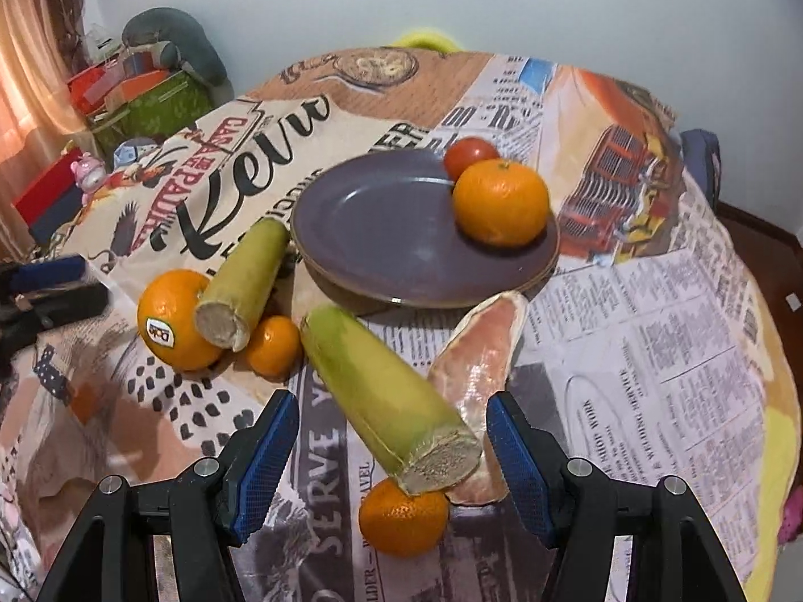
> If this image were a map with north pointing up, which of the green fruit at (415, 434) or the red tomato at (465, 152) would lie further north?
the red tomato
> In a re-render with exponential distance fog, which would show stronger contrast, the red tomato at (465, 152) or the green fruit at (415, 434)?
the green fruit
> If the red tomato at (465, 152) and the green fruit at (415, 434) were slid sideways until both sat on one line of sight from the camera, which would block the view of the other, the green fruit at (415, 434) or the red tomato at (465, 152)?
the green fruit
